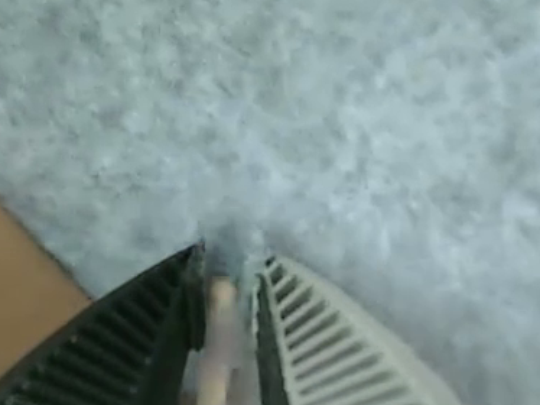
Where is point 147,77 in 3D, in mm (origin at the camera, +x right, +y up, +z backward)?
(-20, 20, -103)

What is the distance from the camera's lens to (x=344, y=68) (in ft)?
0.32

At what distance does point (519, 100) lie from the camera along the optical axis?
3.83 inches

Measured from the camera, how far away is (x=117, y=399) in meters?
0.09

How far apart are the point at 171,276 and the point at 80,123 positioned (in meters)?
0.03

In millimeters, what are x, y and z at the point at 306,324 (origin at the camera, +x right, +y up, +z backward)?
(5, -18, -99)

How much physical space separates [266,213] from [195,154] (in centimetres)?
1.6

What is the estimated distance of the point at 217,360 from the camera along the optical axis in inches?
4.67

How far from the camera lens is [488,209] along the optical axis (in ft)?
0.34

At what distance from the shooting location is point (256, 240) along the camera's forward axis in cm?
11.3

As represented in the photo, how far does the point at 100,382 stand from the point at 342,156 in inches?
1.94

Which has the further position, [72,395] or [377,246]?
[377,246]

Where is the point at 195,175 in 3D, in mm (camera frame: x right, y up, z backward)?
(-13, 5, -109)

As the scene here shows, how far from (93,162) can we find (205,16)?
3.3cm

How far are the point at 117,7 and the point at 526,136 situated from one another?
0.07m

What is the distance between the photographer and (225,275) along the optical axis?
117mm

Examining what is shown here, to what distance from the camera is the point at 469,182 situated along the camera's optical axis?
0.340ft

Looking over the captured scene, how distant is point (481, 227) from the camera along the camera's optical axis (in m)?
0.11

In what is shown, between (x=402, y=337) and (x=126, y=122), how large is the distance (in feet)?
0.20
